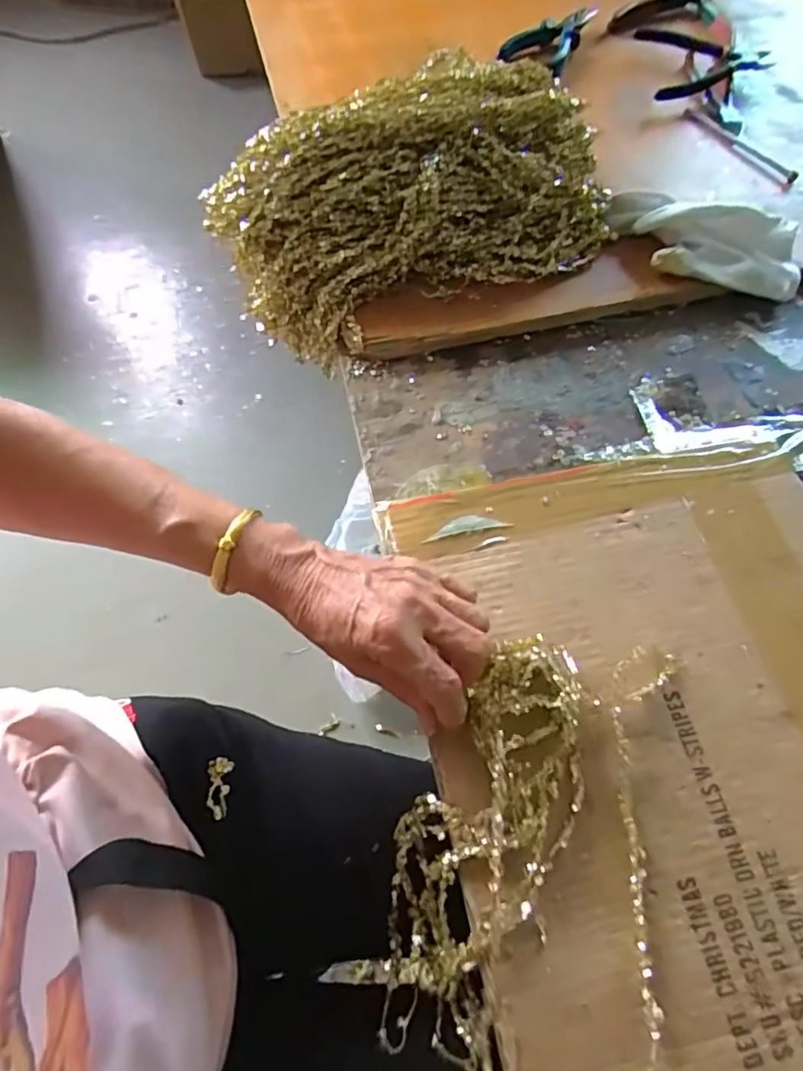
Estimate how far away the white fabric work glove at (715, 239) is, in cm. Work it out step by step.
Opposite edges: (605, 218), (800, 267)
Actual size across the line of sight ≈ 16.7 cm
Size in the image = √((800 - 605)² + (267 - 218)²) = 201 px
Focal length ≈ 600 px
Distance from the camera = focal length · actual size / size in the image = 600 · 16.7 / 201 = 49.9 cm
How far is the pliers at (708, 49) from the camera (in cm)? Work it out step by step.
Opposite edges: (633, 34), (771, 64)
Actual size across the line of sight ≈ 15.1 cm
Size in the image = √((771 - 633)² + (64 - 34)²) = 141 px
Distance from the camera = focal length · actual size / size in the image = 600 · 15.1 / 141 = 64.3 cm
